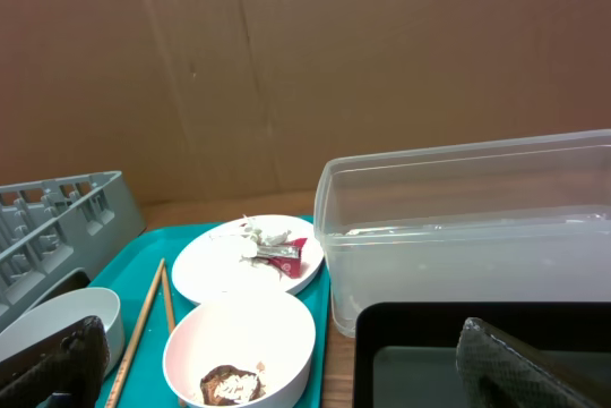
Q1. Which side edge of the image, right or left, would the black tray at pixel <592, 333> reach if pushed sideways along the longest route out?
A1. left

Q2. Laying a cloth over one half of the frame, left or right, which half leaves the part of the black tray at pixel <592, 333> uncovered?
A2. left

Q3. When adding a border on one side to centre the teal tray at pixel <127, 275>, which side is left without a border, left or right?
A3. right

